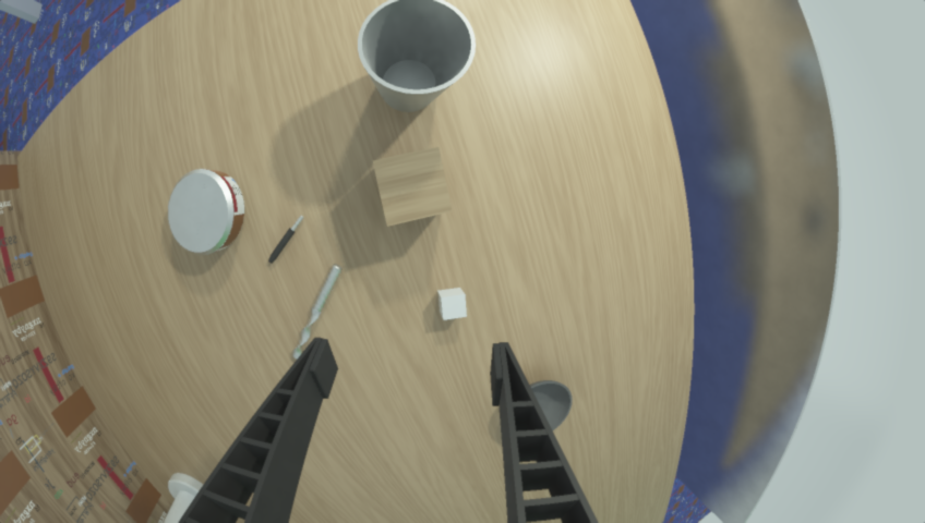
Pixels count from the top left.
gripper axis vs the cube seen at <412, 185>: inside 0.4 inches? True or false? false
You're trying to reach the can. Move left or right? left
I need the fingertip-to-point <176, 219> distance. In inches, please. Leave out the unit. 11.7
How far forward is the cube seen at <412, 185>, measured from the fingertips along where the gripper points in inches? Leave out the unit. 6.8
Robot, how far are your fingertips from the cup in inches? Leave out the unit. 11.1
